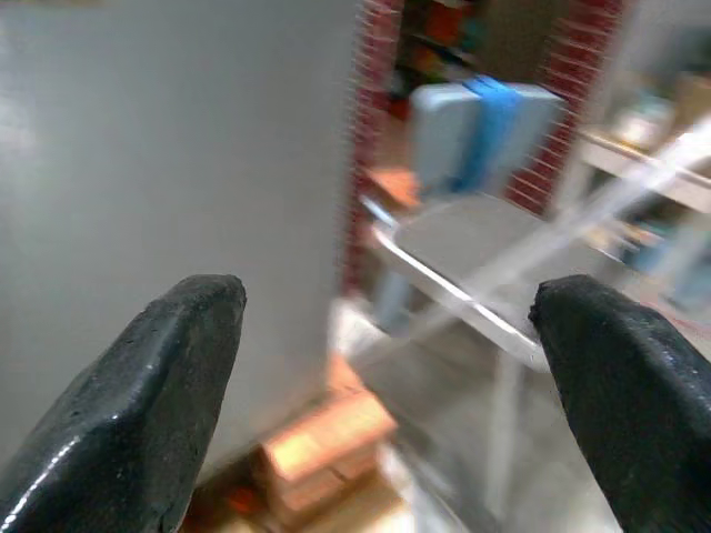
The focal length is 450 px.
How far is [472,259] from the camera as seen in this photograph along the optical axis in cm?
82.1

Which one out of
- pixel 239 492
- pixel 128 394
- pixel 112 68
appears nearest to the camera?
pixel 128 394

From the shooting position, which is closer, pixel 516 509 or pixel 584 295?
pixel 584 295

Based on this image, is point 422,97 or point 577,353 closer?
point 577,353

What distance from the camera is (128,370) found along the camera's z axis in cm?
6.3

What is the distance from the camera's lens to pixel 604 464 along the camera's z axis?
0.07m

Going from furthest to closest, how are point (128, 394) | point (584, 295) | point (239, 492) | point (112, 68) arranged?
point (239, 492), point (112, 68), point (584, 295), point (128, 394)

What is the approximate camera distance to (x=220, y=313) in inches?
3.38

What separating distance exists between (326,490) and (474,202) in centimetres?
64.6

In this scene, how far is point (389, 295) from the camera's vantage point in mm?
1176

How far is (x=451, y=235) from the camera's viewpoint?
34.29 inches

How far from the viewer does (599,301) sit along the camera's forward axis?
0.08m

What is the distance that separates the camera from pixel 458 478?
2.951ft

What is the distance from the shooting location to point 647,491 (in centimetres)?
6.6

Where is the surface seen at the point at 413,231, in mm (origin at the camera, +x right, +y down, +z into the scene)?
(111, -56, 862)

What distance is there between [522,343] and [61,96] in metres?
0.62

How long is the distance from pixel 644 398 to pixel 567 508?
39.25 inches

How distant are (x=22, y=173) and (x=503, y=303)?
1.933 feet

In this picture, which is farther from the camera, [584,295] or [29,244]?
[29,244]

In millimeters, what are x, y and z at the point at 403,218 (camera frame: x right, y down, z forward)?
(95, -85, 896)

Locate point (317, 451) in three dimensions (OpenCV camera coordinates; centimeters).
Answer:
(-6.4, 31.3, 73.2)

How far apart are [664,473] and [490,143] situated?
923 millimetres

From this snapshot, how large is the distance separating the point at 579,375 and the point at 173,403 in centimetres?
7.1
